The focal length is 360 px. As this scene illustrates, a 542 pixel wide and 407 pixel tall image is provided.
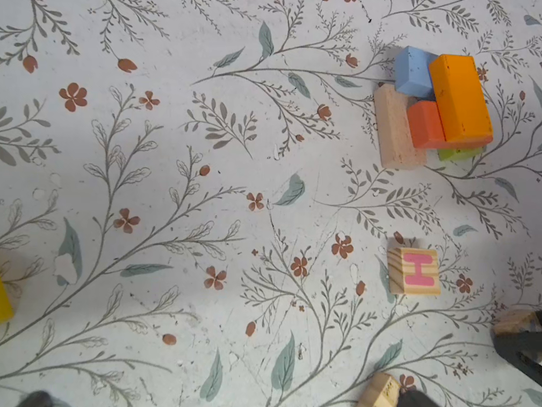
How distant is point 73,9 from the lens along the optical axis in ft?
0.736

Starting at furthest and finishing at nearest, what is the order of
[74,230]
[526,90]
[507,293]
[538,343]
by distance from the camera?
1. [526,90]
2. [507,293]
3. [538,343]
4. [74,230]

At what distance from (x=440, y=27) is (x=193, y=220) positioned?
286 mm

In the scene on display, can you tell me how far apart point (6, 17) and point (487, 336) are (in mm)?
388

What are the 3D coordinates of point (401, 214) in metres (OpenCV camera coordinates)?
(0.096, 0.008, 0.285)

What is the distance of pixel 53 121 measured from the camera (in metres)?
0.205

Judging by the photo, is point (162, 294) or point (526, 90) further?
point (526, 90)

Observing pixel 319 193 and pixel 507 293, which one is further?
pixel 507 293

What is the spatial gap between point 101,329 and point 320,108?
0.205 m

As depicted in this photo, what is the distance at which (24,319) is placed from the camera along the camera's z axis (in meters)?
0.178

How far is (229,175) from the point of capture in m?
0.240

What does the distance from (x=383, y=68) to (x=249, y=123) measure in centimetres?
13.3

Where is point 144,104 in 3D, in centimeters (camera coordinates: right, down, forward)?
(-8.3, -6.0, 22.8)

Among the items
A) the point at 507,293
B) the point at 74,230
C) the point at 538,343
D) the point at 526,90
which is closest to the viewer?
the point at 74,230

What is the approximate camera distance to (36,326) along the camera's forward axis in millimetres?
180

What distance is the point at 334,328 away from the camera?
244 millimetres

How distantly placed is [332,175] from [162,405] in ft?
0.584

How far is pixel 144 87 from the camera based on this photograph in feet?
0.757

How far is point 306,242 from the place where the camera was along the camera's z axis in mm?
250

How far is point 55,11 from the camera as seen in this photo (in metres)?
0.219

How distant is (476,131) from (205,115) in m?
0.188

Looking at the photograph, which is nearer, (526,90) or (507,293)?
(507,293)

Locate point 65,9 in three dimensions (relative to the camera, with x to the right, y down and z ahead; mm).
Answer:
(-134, -118, 222)
